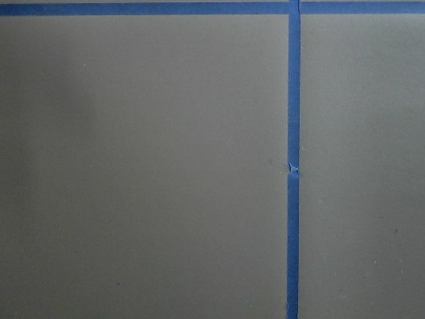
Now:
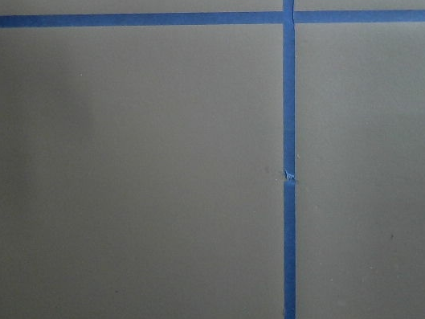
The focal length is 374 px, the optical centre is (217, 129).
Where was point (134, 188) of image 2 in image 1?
[137, 180]
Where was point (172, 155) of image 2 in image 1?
[175, 147]
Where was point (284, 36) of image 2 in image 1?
[290, 27]
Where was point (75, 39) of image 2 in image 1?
[78, 29]
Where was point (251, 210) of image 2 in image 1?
[254, 202]
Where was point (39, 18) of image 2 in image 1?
[42, 7]
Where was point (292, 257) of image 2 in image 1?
[295, 251]
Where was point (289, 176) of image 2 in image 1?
[293, 169]
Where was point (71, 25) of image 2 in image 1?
[74, 14]
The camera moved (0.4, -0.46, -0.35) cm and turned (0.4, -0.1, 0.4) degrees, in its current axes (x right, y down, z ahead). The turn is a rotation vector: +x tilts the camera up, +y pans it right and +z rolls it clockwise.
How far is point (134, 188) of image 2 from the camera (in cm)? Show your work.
Match in image 1: (137, 180)
Lens distortion: small
Without the rotation = (137, 180) rotated by (-0.4, 0.1, -0.4) degrees = (138, 183)
Disparity in y = 183 - 188 = -5 px, too small to triangulate
Depth ~ 31.9 cm
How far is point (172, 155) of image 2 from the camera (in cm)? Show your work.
Match in image 1: (175, 147)
Lens distortion: small
Without the rotation = (175, 147) rotated by (-0.4, 0.1, -0.4) degrees = (176, 150)
Disparity in y = 150 - 155 = -5 px, too small to triangulate
Depth ~ 31.7 cm
